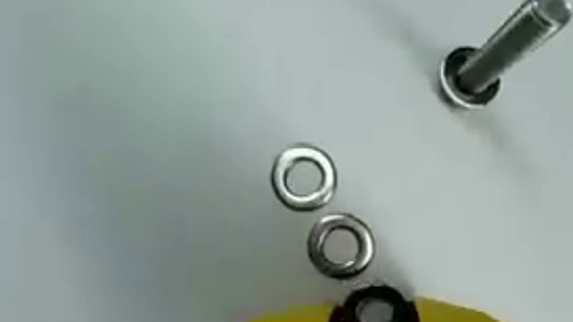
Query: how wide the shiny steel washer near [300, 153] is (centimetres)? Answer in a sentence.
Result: It's about 1.8 cm across.
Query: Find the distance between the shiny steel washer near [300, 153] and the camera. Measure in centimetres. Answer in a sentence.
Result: I'd say 13.0 cm.
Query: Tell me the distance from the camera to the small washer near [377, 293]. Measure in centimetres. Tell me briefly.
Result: 11.9 cm, roughly.
